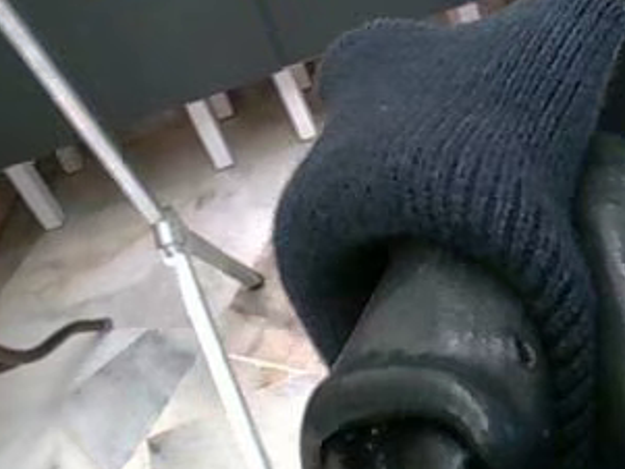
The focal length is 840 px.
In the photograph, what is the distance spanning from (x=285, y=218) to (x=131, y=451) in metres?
1.261

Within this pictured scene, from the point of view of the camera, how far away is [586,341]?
0.062 meters

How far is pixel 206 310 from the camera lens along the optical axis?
111.0cm

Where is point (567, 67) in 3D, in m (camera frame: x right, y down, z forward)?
(0.025, -0.016, 0.079)

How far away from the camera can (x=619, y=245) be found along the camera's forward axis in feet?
0.224

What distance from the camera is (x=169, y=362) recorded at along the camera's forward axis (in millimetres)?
1404

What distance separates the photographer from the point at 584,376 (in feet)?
0.203

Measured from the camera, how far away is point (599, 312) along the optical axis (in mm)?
65

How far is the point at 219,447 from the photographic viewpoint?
1.216m

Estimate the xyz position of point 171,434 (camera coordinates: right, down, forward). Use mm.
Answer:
(-200, 285, 1273)

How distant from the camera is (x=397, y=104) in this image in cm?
7.5

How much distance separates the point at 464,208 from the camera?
63 mm

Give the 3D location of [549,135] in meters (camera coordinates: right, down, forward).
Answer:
(0.021, -0.009, 0.073)
